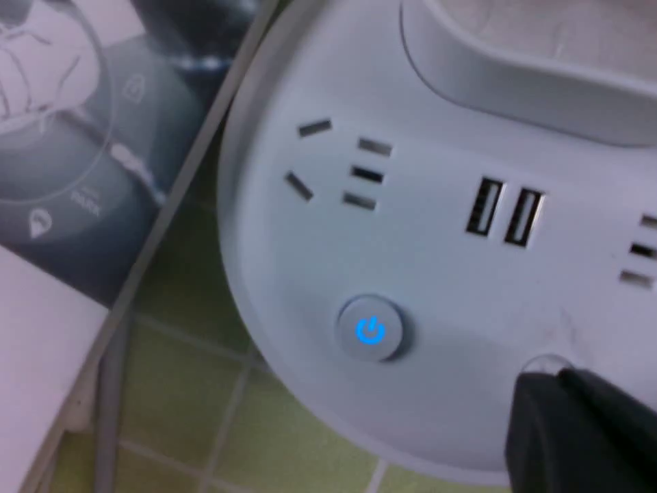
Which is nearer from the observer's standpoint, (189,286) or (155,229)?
(155,229)

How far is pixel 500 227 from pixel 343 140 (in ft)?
0.13

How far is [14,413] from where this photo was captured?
15.1 cm

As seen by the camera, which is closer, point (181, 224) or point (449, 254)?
point (449, 254)

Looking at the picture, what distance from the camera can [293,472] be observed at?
7.41 inches

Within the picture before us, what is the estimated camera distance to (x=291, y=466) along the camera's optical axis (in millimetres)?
188

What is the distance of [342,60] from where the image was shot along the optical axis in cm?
13.9

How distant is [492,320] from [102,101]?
101 millimetres

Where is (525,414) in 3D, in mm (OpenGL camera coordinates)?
(30, -26, -94)

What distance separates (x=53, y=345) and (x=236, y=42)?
8.2 centimetres

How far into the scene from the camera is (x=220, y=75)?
135mm

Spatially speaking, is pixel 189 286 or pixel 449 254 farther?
pixel 189 286

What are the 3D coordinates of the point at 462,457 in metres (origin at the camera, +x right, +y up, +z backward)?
(0.033, -0.051, -0.151)

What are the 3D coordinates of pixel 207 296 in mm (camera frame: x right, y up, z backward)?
(-36, -15, -184)

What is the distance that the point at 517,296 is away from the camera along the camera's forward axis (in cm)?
14.1

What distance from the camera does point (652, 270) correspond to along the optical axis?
13.8 cm

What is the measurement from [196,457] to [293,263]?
0.08 m

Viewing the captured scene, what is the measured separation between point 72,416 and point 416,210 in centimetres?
10.1

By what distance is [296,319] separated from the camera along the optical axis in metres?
0.15

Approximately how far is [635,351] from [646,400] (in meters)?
0.01

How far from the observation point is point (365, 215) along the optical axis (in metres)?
0.14
